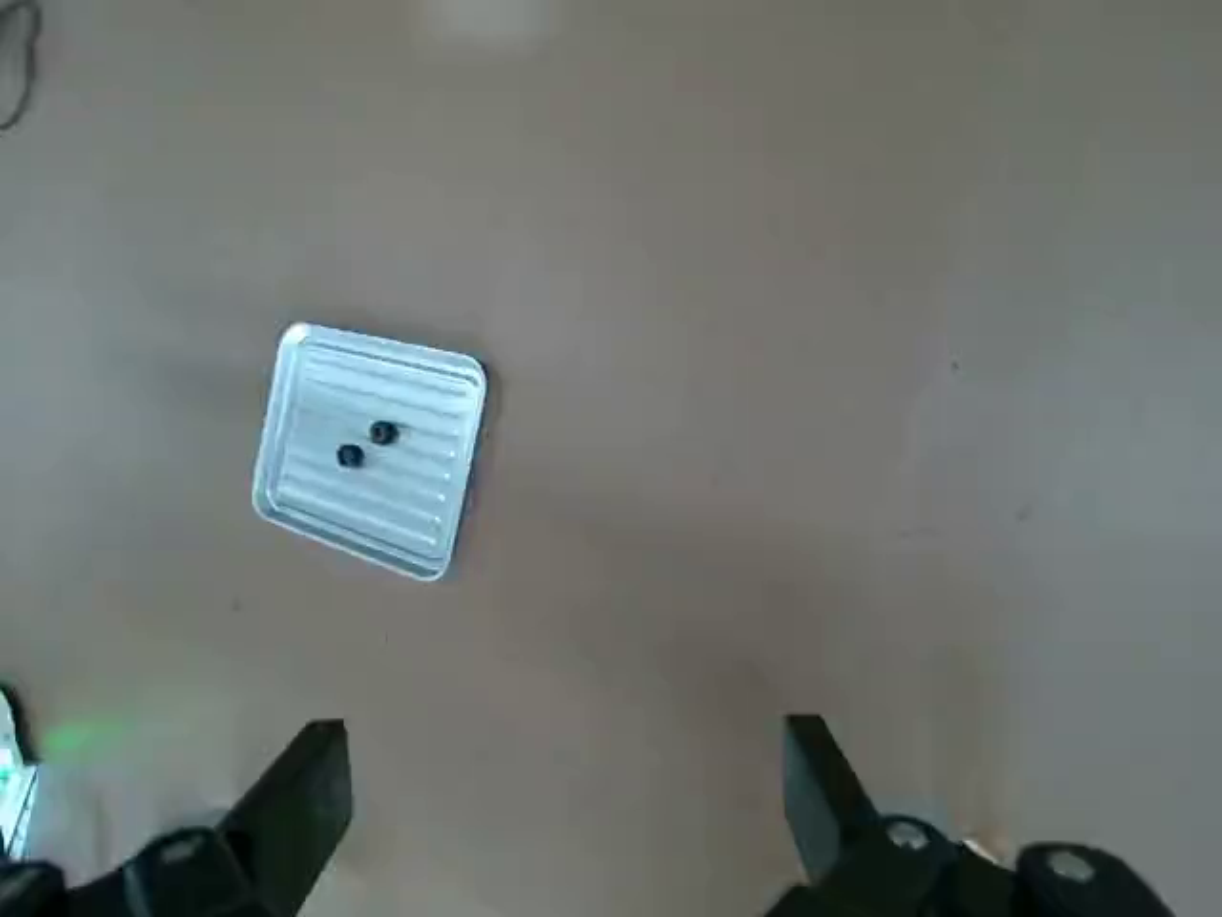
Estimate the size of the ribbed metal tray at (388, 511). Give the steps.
Actual size ≈ 19.7 cm
Edge pixels: (345, 549), (389, 341)
Size in pixels = √((389 − 345)² + (549 − 341)²) = 213 px
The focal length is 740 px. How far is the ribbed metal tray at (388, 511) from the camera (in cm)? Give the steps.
Distance from the camera = focal length × actual size / size in pixels = 740 × 19.7 / 213 = 68.4 cm
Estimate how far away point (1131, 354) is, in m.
0.430
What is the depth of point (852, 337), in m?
0.501
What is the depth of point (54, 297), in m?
0.938
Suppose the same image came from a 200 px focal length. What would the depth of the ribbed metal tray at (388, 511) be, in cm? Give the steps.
Distance from the camera = focal length × actual size / size in pixels = 200 × 19.7 / 213 = 18.5 cm
